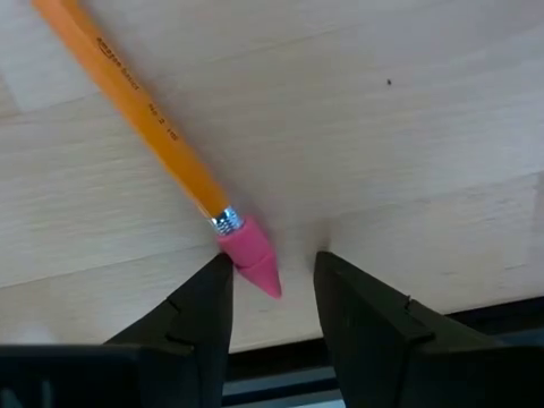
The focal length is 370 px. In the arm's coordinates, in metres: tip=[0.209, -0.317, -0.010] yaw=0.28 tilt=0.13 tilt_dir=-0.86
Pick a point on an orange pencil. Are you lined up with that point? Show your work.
Orange pencil: pixel (245, 244)
Going straight down, the gripper lands at: (268, 271)
Error right in the image ≈ -0.008 m
Error up in the image ≈ 0.014 m
Image right, in the arm's axes = (cos(yaw), sin(yaw)) = (cos(0.28), sin(0.28)) = (0.961, 0.276)
Image up, in the arm's axes = (-sin(yaw), cos(yaw)) = (-0.276, 0.961)
Move = error right * image right + error up * image up = -0.008 * (0.961, 0.276) + 0.014 * (-0.276, 0.961) = (-0.012, 0.011) m
New position = tip + move = (0.209, -0.317) + (-0.012, 0.011) = (0.197, -0.306) m
Length of the move = sqrt((-0.012)^2 + 0.011^2) = 0.016 m
Lined up (within 0.02 m)? 0.016 < 0.02, so yes
